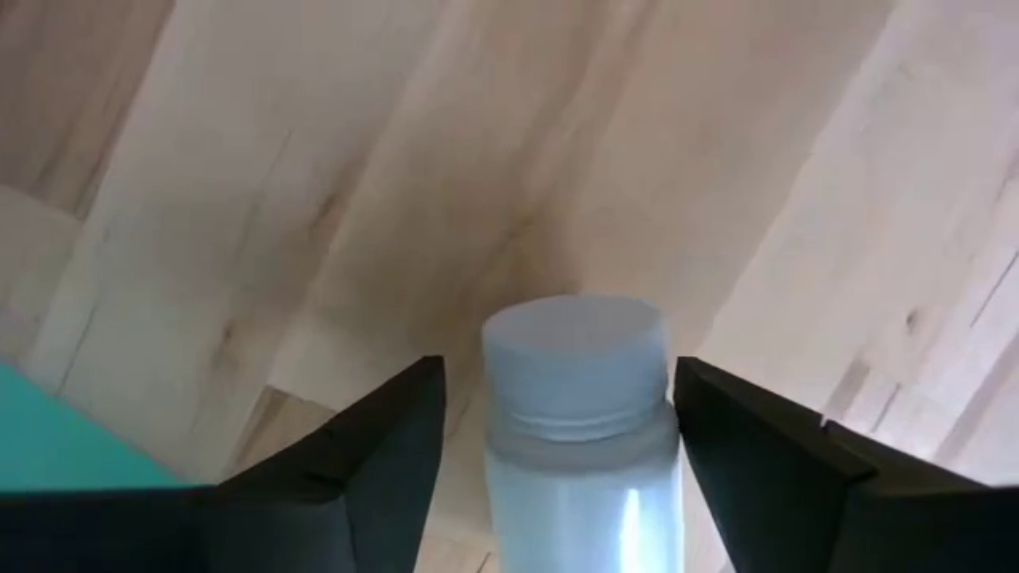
Prompt: Relative to the camera, where is the bottle? Axes are x right, y down, z forward; units are cm.
Response: [1.1, 2.8, 9.0]

